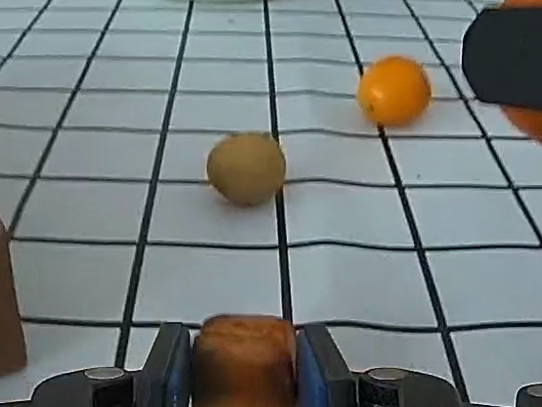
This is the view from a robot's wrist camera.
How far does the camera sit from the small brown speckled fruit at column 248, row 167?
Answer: 255 millimeters, roughly.
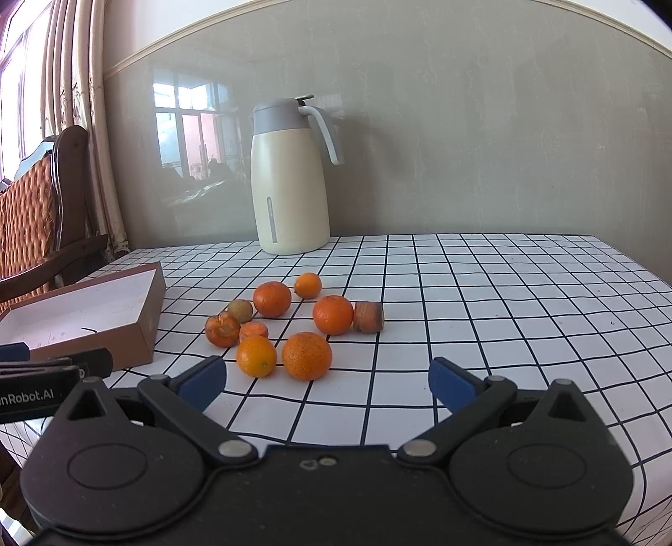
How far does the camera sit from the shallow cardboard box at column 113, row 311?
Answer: 385 millimeters, roughly.
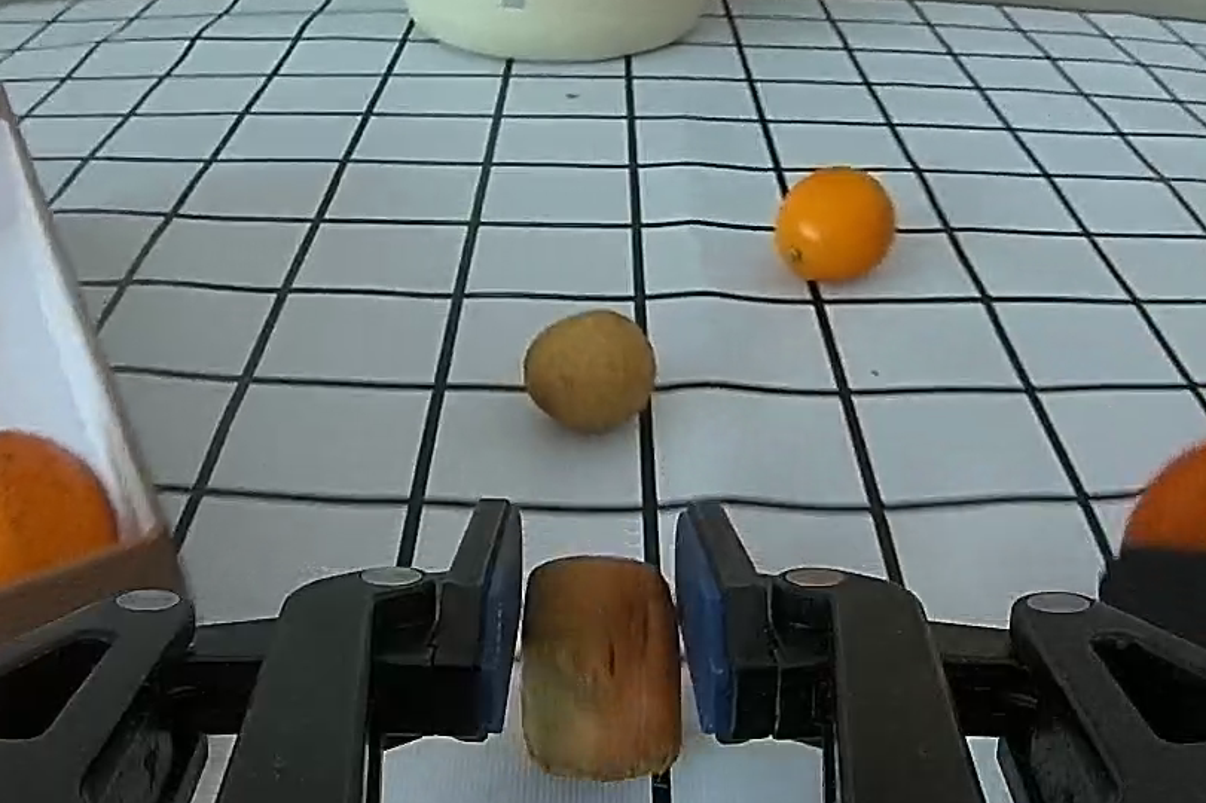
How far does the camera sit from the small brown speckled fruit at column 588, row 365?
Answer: 231 millimeters, roughly.
